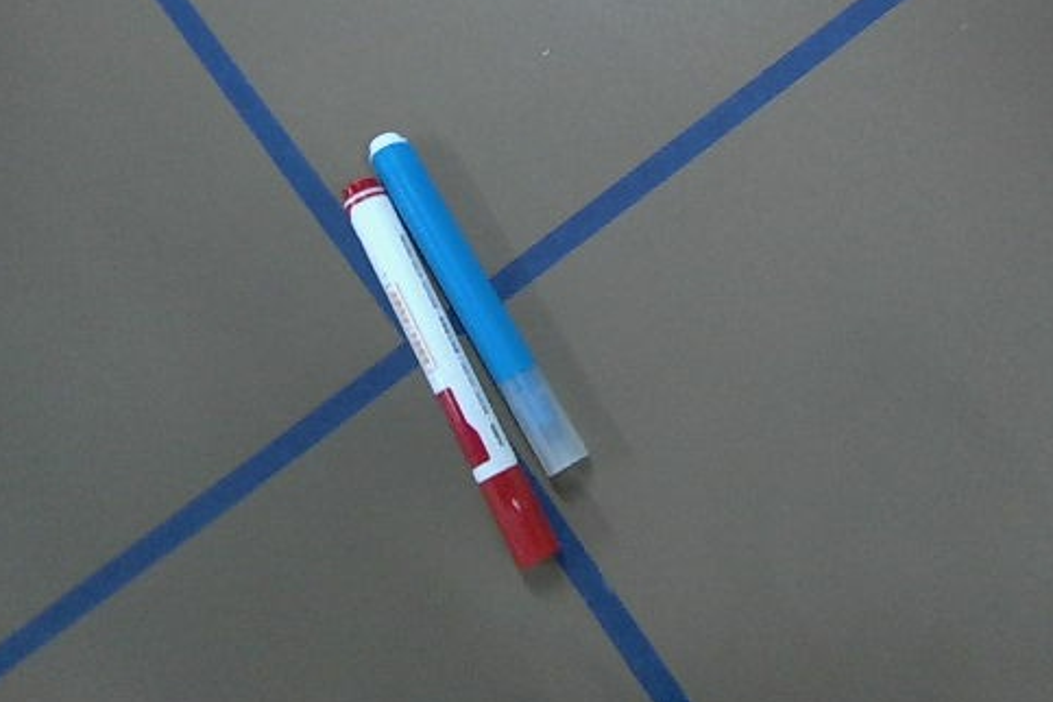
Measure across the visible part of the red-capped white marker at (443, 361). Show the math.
Actual size ≈ 14.2 cm
Endpoints: (356, 182), (541, 562)
Size in the image = sqrt((541 - 356)^2 + (562 - 182)^2) = 423 px
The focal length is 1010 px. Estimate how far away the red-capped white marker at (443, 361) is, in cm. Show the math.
Depth = focal length * actual size / size in the image = 1010 * 14.2 / 423 = 33.9 cm
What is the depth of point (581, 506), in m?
0.336
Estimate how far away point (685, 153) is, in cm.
35.3
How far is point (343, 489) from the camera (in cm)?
34.6
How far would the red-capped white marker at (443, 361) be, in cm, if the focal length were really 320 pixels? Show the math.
Depth = focal length * actual size / size in the image = 320 * 14.2 / 423 = 10.7 cm
